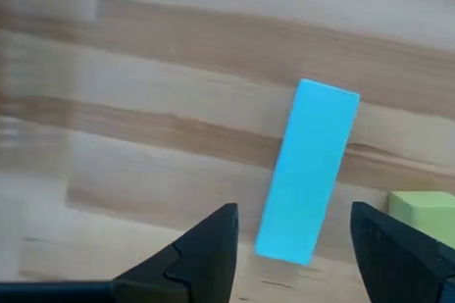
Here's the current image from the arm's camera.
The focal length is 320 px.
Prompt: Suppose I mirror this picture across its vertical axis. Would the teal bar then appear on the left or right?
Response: Left.

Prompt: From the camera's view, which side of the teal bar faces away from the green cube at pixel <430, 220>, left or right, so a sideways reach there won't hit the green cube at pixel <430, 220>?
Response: Left.

